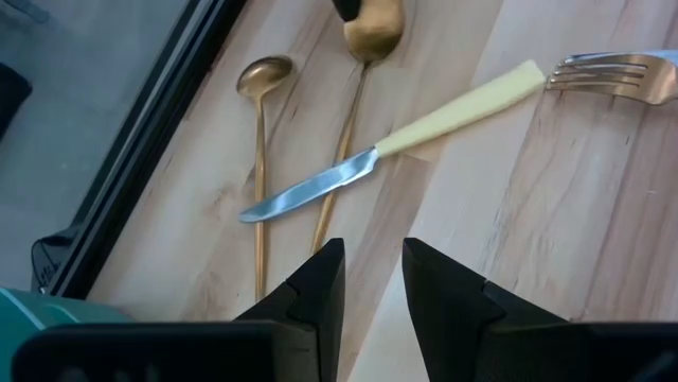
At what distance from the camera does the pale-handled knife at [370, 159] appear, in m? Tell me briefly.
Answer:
Approximately 0.236 m.
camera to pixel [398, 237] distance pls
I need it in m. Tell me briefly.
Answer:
About 0.218 m.
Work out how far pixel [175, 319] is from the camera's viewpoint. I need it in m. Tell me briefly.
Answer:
Approximately 0.252 m.
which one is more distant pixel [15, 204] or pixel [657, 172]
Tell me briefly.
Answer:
Pixel [15, 204] is farther.
